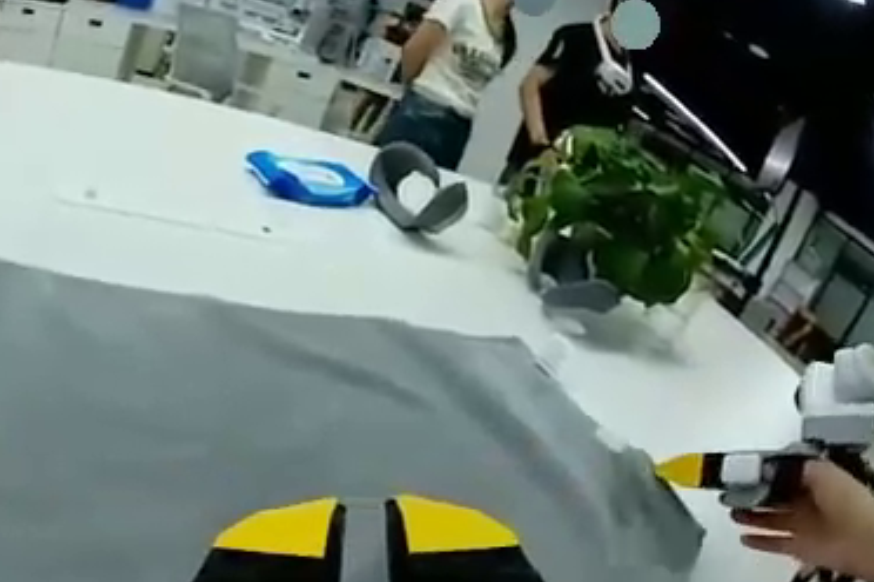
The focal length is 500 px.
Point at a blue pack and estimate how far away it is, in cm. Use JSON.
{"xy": [299, 181], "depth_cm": 66.1}
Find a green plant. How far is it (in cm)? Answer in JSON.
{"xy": [633, 212], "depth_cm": 67.5}
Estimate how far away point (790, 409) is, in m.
0.83
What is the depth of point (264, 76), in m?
2.59
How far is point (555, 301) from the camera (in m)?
0.66
